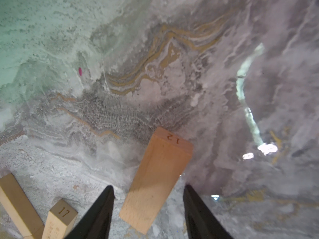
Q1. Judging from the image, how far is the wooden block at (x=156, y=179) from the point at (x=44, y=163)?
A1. About 12.9 cm.

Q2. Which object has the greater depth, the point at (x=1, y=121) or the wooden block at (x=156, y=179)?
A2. The point at (x=1, y=121).

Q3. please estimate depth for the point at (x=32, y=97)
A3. It's roughly 11.2 cm from the lens.

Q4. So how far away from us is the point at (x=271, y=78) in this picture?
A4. Maybe 7.1 cm.

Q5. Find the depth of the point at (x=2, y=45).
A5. The depth is 10.5 cm.

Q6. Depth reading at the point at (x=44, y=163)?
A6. It's roughly 13.2 cm from the lens.

